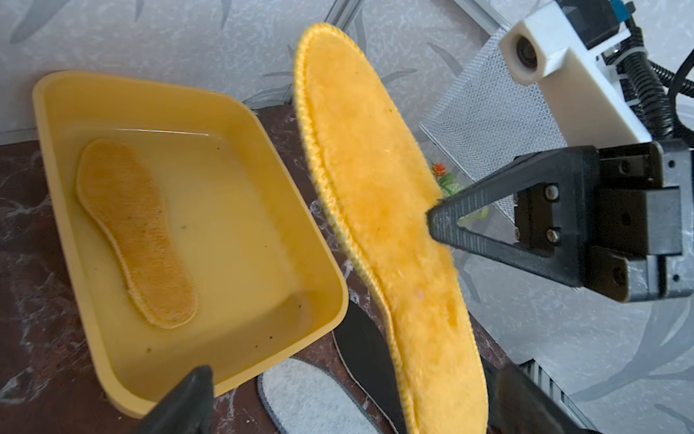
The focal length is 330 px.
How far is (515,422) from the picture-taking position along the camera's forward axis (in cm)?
8.5

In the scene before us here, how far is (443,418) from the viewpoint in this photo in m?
0.172

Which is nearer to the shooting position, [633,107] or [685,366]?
[633,107]

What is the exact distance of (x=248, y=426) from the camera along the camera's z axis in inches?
13.44

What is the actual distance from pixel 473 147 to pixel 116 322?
553 millimetres

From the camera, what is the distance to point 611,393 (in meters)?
0.635

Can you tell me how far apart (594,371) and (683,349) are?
142 millimetres

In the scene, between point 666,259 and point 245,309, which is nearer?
point 666,259

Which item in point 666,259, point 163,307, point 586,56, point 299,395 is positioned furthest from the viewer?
point 299,395

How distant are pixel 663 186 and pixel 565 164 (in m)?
0.039

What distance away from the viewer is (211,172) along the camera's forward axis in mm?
482

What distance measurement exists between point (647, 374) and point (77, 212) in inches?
34.68

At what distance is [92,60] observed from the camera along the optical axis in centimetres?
39.3

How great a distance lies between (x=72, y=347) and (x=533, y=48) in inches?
15.92

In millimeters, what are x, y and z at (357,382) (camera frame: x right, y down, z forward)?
(14, 189, 428)

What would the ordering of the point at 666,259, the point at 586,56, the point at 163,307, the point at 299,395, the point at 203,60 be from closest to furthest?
the point at 666,259 < the point at 586,56 < the point at 163,307 < the point at 299,395 < the point at 203,60

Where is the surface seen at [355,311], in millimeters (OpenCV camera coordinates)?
(13, 124, 489)

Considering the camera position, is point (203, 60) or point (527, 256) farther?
point (203, 60)

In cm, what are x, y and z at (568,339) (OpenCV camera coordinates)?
(42.3, 21.6, 64.1)

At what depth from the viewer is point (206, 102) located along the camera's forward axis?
474 mm

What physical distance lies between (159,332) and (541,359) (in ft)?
2.255

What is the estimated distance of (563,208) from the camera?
168 millimetres

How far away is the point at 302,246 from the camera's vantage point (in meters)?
0.452
